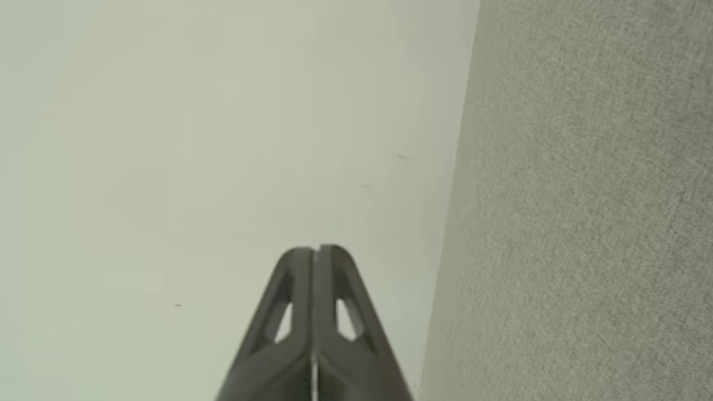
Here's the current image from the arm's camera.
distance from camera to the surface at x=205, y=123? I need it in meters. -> About 0.57 meters from the camera.
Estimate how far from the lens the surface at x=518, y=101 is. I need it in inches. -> 13 inches.
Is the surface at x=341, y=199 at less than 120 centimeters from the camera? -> yes
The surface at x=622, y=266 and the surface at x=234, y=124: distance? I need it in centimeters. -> They're about 43 centimeters apart.
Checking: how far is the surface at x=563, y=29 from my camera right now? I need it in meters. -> Around 0.28 meters.
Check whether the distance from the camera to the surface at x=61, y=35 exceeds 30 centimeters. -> yes
